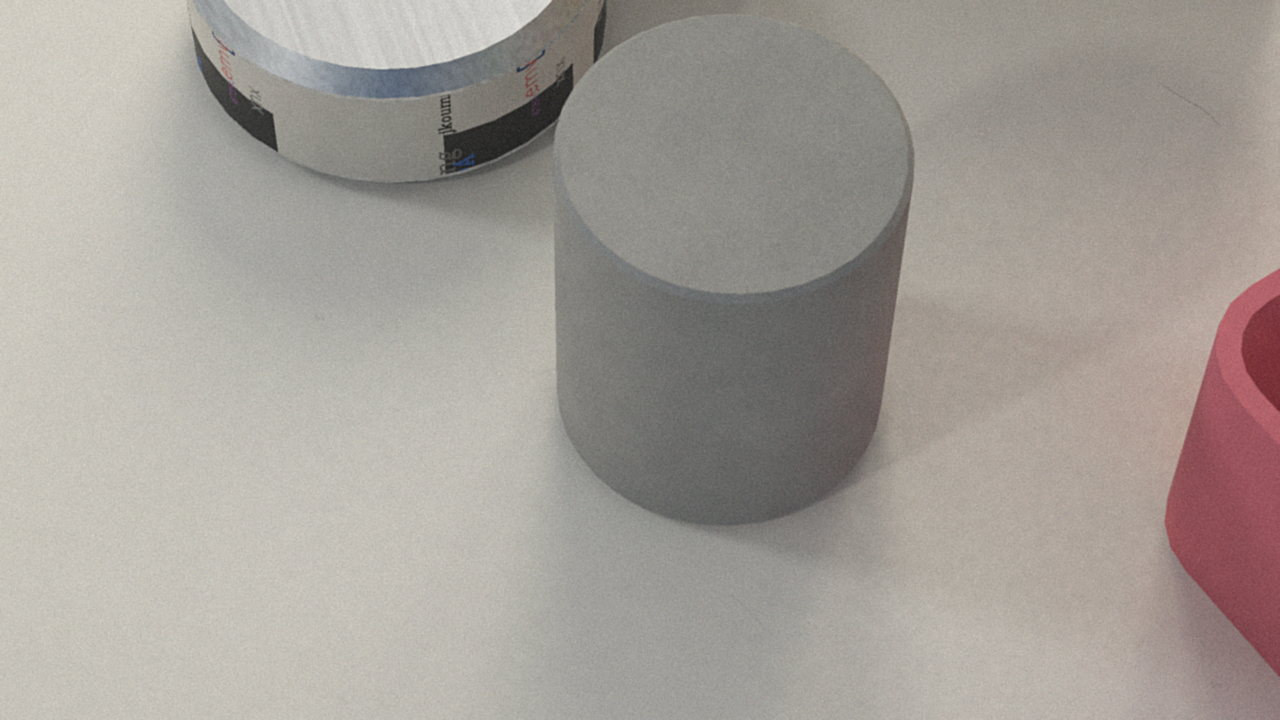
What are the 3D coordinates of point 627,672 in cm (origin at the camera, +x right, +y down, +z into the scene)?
(-0.2, 5.7, 57.6)

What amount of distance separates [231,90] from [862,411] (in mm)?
144

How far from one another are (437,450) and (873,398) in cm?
8.3

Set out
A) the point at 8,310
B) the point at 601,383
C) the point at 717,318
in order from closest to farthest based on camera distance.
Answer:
the point at 717,318 → the point at 601,383 → the point at 8,310

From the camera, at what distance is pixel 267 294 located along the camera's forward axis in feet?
2.034

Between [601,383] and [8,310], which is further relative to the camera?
[8,310]

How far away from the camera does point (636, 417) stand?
0.568 meters

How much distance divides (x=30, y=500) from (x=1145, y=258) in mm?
221

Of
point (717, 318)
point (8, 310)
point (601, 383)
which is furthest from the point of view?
point (8, 310)

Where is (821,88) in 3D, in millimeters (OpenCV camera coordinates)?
(32, -47, 553)

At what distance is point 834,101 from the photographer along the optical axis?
55.2 cm

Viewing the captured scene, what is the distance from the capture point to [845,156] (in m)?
0.545

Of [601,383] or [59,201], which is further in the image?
[59,201]

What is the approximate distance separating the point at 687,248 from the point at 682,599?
0.080 metres

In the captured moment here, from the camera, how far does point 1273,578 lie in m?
0.560

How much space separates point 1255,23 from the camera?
0.660 meters

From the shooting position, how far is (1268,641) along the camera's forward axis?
1.882 ft

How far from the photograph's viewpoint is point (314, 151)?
62.6 cm

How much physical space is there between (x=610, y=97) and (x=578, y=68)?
0.084 m

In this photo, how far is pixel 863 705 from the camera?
57.2 centimetres

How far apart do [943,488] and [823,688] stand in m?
0.049

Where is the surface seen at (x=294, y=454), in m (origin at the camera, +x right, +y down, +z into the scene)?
(-0.065, 0.018, 0.600)
